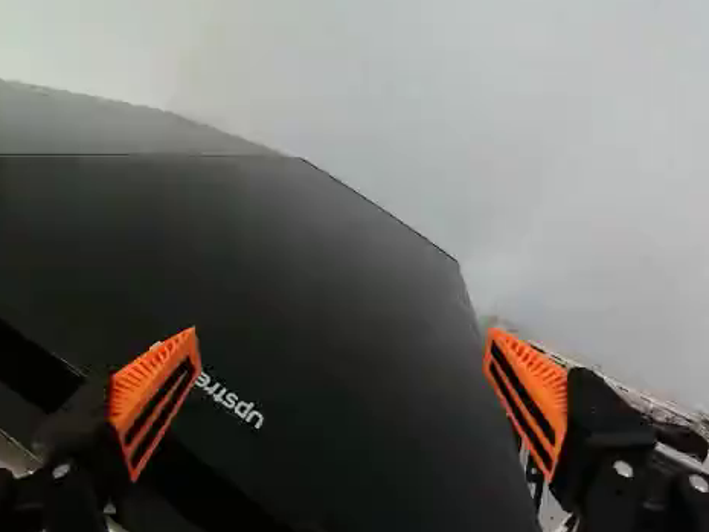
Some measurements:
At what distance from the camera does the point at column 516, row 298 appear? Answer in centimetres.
87 centimetres, roughly.
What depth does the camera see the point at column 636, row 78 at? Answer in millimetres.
Its depth is about 715 millimetres.
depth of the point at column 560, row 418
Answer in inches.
Estimated at 5 inches.
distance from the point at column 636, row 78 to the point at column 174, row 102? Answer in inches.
Close to 40 inches.
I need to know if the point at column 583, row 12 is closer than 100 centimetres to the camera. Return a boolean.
true
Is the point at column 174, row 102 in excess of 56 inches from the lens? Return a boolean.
false
